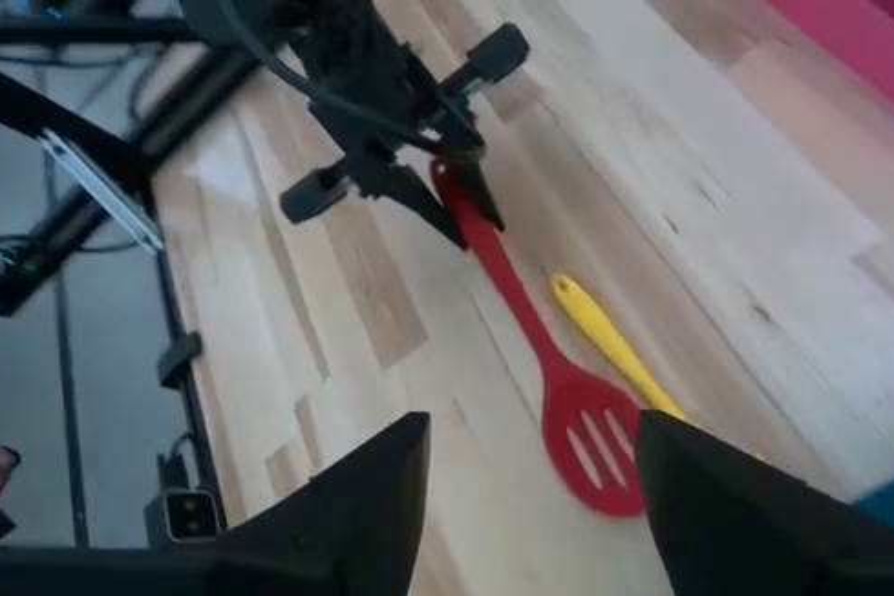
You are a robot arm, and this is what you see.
**Question:** L/R offset to the spatula seen at x=591, y=410 from the tips, in centimeters?
**Answer:** right by 5.7

**Question:** How far do I need to slide sideways to line up with the red handle, in centimeters?
**Answer:** left by 1.0

**Question:** Along the gripper's pointing direction, how far is the fingertip plane from the red handle, in centimeters?
**Answer:** 28.9

**Question:** Given the gripper's current pointing direction, how far ahead of the fingertips is the spatula seen at x=591, y=410, in centimeters?
**Answer:** 22.3

